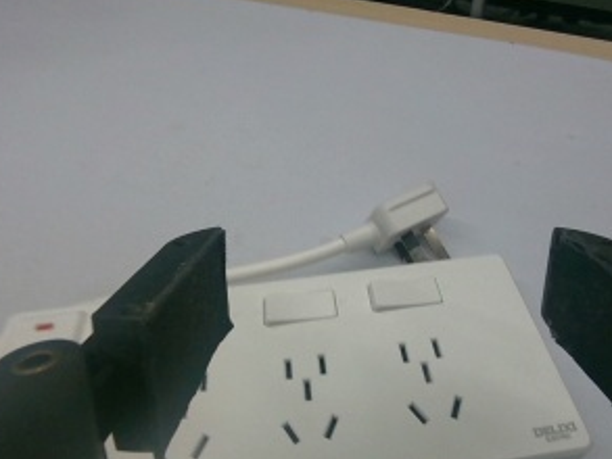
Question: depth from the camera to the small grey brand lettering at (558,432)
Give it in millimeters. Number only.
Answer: 142

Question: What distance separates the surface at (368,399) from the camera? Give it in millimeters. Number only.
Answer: 153

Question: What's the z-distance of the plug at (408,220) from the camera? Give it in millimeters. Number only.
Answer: 204

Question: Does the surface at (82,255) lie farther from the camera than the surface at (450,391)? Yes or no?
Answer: Yes

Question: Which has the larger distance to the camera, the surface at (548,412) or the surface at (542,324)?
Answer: surface at (542,324)

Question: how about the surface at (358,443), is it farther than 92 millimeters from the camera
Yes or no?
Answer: Yes

